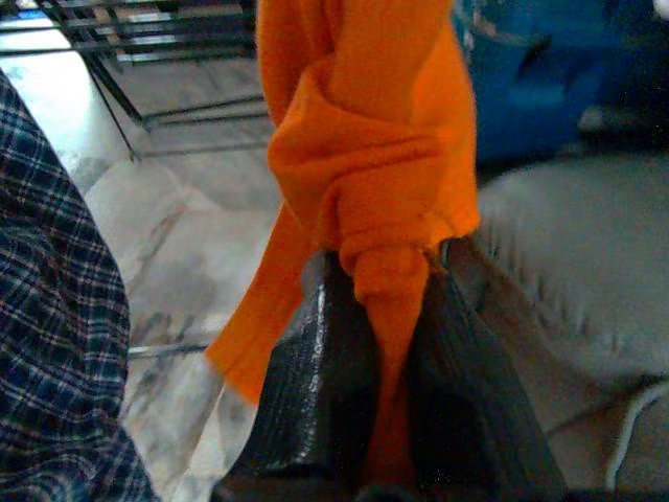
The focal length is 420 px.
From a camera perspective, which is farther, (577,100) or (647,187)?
(577,100)

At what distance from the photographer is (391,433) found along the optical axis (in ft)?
0.212

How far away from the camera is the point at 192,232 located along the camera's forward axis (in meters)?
1.026

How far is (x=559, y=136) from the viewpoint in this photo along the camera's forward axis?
46.0 centimetres

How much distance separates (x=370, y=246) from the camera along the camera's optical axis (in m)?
0.067

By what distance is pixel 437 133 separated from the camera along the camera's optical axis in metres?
0.068

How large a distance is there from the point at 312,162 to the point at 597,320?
28.7 cm

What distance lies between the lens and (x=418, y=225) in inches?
2.64

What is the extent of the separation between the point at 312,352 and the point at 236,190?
1092 mm

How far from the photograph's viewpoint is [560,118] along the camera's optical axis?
0.444m

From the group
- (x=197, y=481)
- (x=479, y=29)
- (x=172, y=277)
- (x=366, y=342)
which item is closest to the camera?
(x=366, y=342)

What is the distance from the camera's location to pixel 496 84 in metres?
0.417

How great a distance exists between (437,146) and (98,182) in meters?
1.266

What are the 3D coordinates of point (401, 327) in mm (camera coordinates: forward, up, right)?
(63, -12, 10)

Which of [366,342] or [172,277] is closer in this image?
[366,342]

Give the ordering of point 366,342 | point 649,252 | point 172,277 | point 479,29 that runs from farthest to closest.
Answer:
point 172,277 > point 479,29 > point 649,252 > point 366,342

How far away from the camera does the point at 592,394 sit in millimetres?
292

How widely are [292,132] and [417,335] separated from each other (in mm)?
39

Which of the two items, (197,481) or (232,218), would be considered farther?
(232,218)

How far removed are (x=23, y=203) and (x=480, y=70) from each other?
0.388 metres

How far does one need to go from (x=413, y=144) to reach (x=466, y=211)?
1.8 cm

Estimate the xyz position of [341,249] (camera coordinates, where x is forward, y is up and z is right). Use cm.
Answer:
(7.1, -0.1, 0.1)

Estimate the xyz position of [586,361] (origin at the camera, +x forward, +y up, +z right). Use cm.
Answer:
(28.9, -8.0, 17.4)
